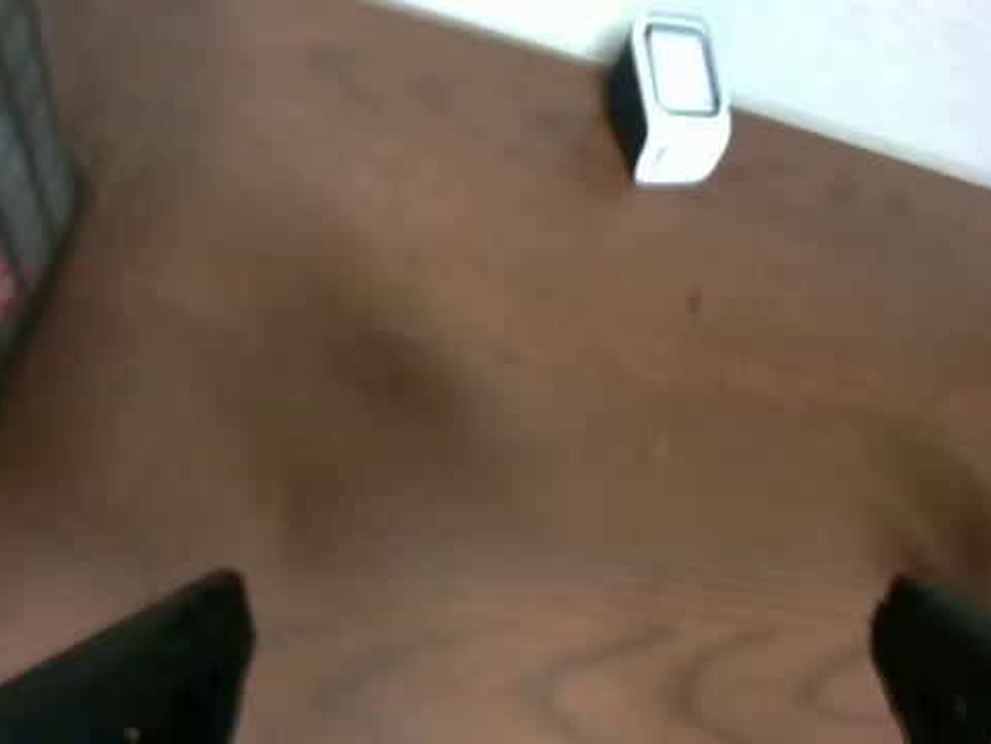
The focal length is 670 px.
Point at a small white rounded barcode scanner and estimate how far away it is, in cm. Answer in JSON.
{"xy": [669, 114], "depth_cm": 56.9}
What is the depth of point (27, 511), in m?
0.346
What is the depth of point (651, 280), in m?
0.566
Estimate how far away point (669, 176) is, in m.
0.607
